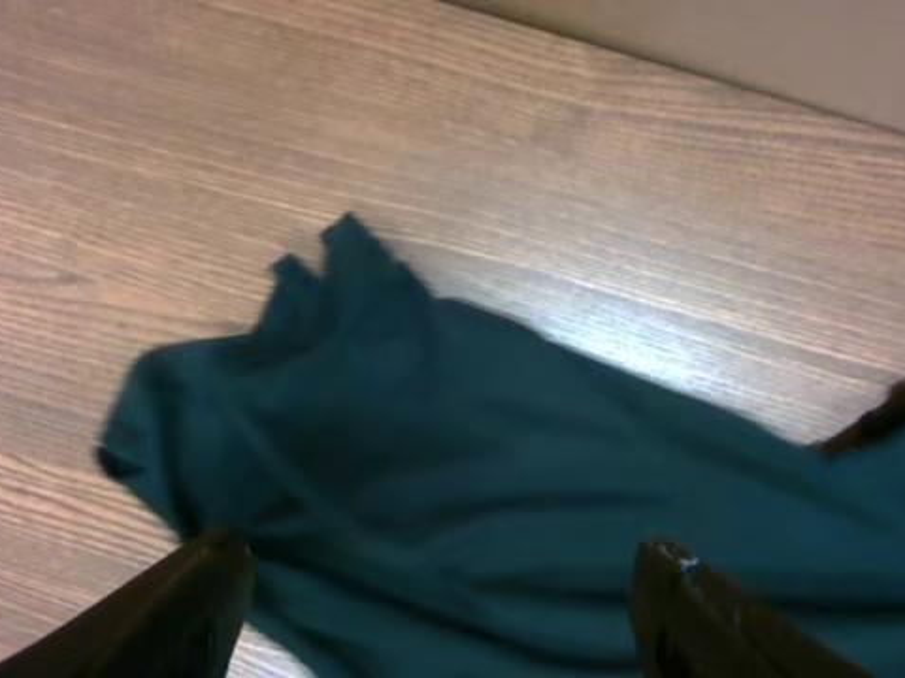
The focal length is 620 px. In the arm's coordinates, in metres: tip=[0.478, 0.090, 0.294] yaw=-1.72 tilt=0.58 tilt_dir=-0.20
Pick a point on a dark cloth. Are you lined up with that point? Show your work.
Dark cloth: at (442, 468)
Where the gripper would land: (422, 449)
Error right in the image: about 0.012 m
Error up in the image: about -0.012 m
Image right, in the arm's axes = (cos(yaw), sin(yaw)) = (cos(-1.72), sin(-1.72)) = (-0.149, -0.989)
Image up, in the arm's axes = (-sin(yaw), cos(yaw)) = (0.989, -0.149)
Move = error right * image right + error up * image up = 0.012 * (-0.149, -0.989) + (-0.012) * (0.989, -0.149) = (-0.014, -0.010) m
Target = tip + move = (0.478, 0.090) + (-0.014, -0.010) = (0.464, 0.080) m
Distance to move = sqrt((-0.014)^2 + (-0.010)^2) = 0.017 m
Lined up (within 0.02 m)? 0.017 < 0.02, so yes
